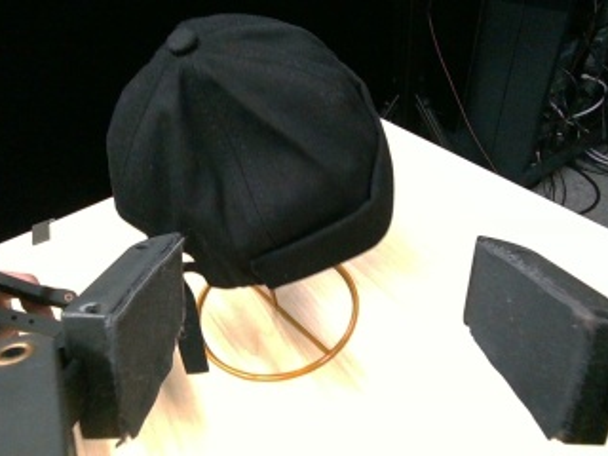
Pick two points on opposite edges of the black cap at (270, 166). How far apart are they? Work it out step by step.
True span ≈ 16.3 cm
Endpoints: (142, 69), (374, 244)
Apparent span = √((374 − 142)² + (244 − 69)²) = 291 px
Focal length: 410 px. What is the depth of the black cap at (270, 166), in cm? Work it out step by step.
Distance = focal length × true span / apparent span = 410 × 16.3 / 291 = 23.0 cm
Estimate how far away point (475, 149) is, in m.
1.49
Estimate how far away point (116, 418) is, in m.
0.07
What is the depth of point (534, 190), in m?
1.50
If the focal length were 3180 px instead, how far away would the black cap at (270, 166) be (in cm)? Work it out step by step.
Distance = focal length × true span / apparent span = 3180 × 16.3 / 291 = 178.1 cm
